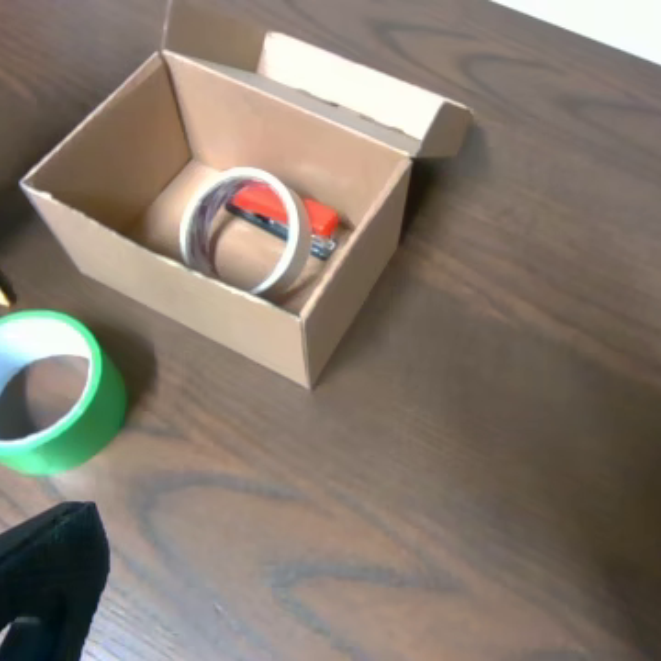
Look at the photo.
Q: Measured only along the gripper's pointing direction, how far away from the fingertips is the white tape roll at [215, 193]? I need it in metres.
A: 0.349 metres
Q: From fingertips to the green tape roll at [32, 336], what's the distance? I need it in metres.
A: 0.355 metres
Q: Please say if the white tape roll at [215, 193] is on the left or right of the tool.
A: left
